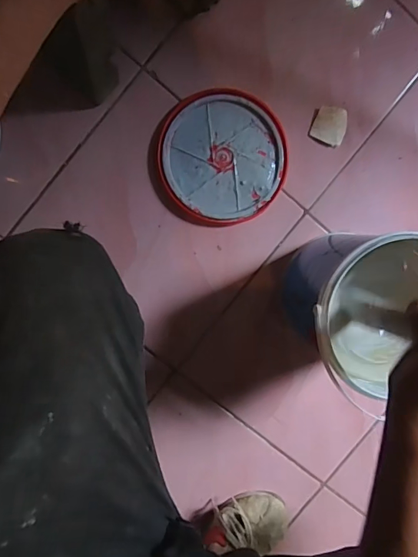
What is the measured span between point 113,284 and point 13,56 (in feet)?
0.70

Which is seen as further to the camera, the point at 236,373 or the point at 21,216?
the point at 236,373

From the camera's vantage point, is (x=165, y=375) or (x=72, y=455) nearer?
(x=72, y=455)

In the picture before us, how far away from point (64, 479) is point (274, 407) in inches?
15.18

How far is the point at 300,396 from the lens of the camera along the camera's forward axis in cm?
63.3

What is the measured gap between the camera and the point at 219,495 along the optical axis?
0.65 meters

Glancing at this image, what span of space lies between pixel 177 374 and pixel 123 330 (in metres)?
0.28

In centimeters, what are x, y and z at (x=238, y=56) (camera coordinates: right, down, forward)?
(4.1, -30.4, 57.4)

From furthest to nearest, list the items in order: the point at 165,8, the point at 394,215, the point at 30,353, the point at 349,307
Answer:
the point at 394,215, the point at 165,8, the point at 349,307, the point at 30,353

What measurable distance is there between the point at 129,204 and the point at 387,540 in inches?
18.48

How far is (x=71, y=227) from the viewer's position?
1.155 feet

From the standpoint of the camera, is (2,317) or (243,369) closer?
(2,317)

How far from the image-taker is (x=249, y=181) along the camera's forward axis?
58.2 cm

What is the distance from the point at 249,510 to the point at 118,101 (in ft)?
1.99

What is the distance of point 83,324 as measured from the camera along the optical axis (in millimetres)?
327

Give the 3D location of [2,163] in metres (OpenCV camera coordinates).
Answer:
(-0.273, -0.152, 0.554)

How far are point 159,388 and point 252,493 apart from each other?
222mm

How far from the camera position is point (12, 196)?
56.5 centimetres

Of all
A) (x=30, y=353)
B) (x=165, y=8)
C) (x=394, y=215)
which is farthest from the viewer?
(x=394, y=215)

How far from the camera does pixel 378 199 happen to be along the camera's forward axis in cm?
61.4

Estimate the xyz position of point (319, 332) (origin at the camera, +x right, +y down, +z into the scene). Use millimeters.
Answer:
(115, 57, 438)

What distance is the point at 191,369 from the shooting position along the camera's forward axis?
0.62 meters

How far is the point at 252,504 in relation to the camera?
616 millimetres
